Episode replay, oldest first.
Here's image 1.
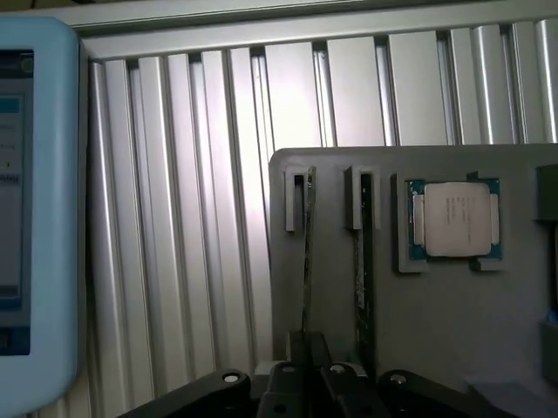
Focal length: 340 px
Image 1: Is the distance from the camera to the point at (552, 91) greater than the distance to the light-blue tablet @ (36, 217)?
yes
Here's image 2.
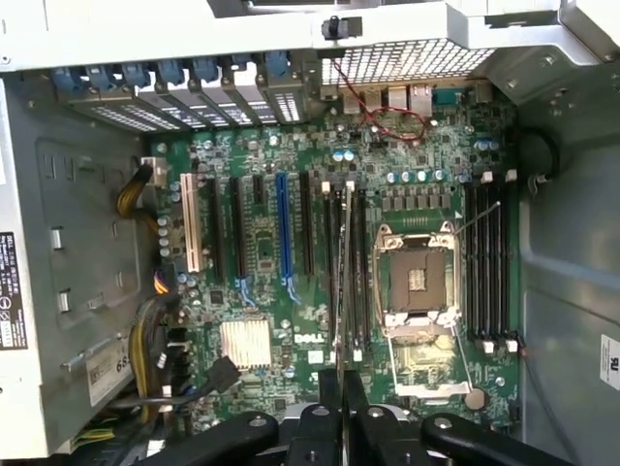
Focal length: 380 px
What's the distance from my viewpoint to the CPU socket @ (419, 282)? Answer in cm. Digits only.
34.5
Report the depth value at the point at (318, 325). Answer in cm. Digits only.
35.3
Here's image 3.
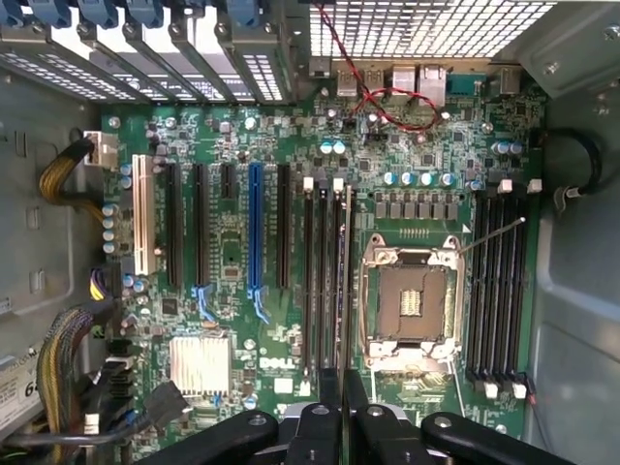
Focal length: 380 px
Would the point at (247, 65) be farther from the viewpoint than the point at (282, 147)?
no
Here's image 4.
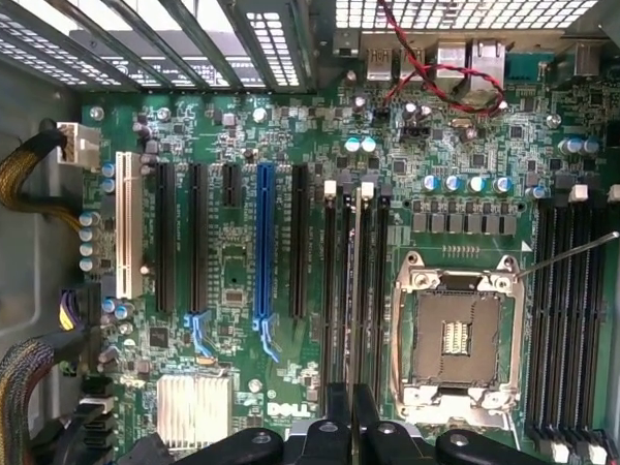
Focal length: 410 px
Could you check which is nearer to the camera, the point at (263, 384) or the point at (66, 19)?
point at (66, 19)
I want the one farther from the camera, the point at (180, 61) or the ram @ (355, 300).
ram @ (355, 300)
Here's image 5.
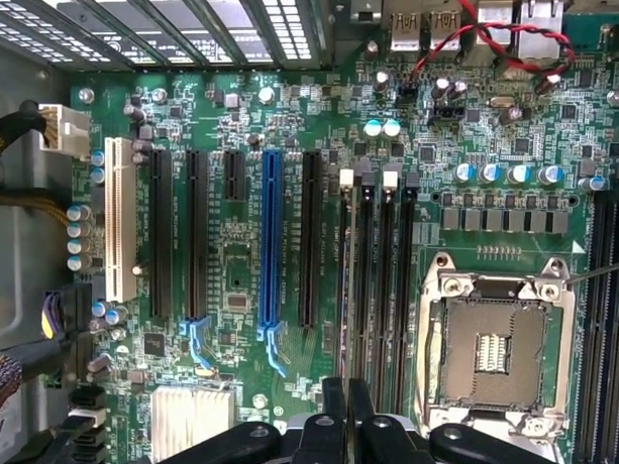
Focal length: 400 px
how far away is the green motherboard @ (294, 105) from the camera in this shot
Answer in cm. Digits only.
20.9
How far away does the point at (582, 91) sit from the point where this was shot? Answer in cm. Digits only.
19.3
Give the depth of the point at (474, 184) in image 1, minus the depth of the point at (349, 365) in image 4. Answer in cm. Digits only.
-5.2
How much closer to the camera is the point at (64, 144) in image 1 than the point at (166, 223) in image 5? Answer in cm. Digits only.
3.2
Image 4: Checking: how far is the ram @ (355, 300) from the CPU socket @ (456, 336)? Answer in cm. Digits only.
6.5
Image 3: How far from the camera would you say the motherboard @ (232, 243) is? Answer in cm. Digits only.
28.7
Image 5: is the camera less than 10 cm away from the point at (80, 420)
no
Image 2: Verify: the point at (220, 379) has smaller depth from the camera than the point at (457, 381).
yes
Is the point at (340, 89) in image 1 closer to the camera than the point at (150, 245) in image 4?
yes
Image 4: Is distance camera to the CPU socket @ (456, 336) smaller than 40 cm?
yes
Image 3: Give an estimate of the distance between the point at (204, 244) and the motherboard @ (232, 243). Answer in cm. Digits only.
2.1
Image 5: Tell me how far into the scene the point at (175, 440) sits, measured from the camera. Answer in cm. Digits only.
21.5
